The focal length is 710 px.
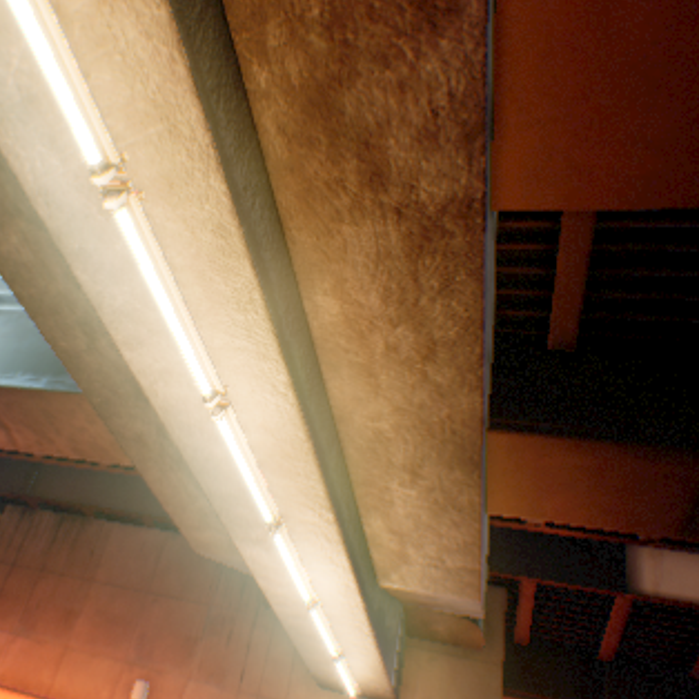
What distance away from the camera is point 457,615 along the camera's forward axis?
13983 millimetres

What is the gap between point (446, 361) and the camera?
6298 mm

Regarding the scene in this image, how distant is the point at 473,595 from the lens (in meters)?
10.4

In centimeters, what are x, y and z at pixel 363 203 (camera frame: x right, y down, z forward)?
(7, -102, 502)

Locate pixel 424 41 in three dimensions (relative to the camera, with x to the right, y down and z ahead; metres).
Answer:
(0.38, -1.71, 4.03)

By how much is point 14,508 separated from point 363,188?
53.3 ft

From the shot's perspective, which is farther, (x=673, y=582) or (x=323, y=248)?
(x=673, y=582)

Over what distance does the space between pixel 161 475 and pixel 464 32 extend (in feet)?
23.3

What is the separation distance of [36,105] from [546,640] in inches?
684

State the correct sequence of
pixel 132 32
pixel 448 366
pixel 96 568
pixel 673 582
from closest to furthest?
pixel 132 32 < pixel 448 366 < pixel 673 582 < pixel 96 568

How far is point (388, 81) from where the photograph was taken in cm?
425

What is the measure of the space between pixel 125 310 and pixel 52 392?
5200 millimetres

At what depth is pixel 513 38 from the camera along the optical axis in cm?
484

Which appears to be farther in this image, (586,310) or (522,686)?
(522,686)

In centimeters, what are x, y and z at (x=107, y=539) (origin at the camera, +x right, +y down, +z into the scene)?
(-591, 462, 1666)

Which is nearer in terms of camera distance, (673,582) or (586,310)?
(586,310)

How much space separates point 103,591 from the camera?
625 inches

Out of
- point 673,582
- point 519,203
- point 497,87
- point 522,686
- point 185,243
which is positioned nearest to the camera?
point 185,243

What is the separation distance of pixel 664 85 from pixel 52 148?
155 inches

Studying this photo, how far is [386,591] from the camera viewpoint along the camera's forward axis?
1177cm

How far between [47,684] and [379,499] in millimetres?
10674

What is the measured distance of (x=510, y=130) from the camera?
539cm

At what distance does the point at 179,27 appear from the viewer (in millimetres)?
3470
